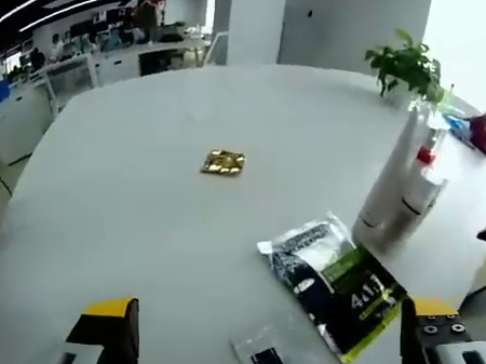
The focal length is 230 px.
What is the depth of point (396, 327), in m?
0.190
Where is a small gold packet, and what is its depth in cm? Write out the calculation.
Pixel: (223, 162)
Endpoints: (205, 160), (243, 165)
Span in pixels = sqrt((243 - 205)**2 + (165 - 160)**2) = 38 px
Real span ~ 6.4 cm
Depth = focal length * real span / span in pixels = 230 * 6.4 / 38 = 38.7 cm
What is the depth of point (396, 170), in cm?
19.7
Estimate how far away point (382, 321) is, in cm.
19.5
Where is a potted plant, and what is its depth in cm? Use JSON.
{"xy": [405, 65], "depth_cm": 69.2}
